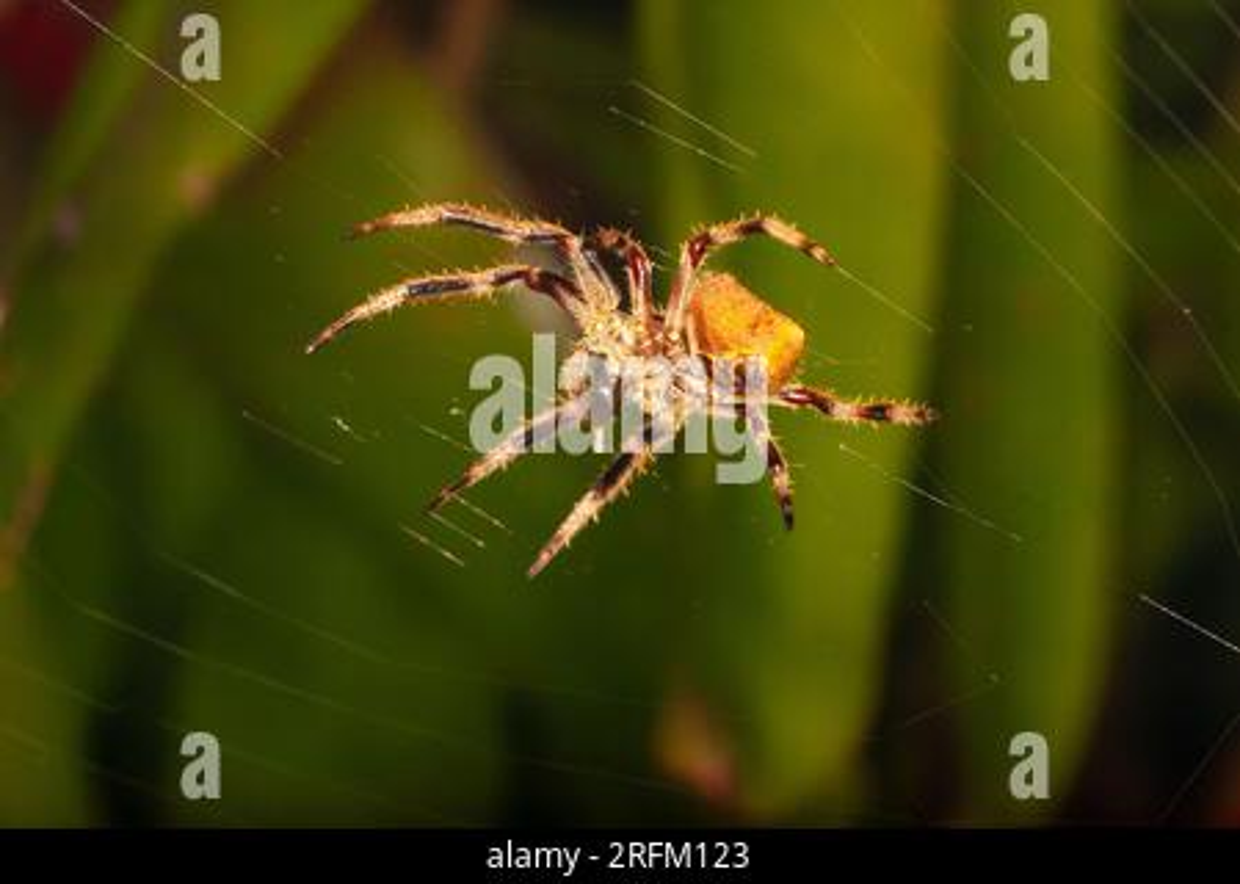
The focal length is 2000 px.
the spider seen at 633,335 z-depth (cm): 15.5
the point at 305,680 depth value (cm): 16.1
the point at 1056,515 observed depth (cm): 15.0
camera-to-point at 92,294 distance (cm): 14.7
the point at 9,205 camera distance (cm): 16.7
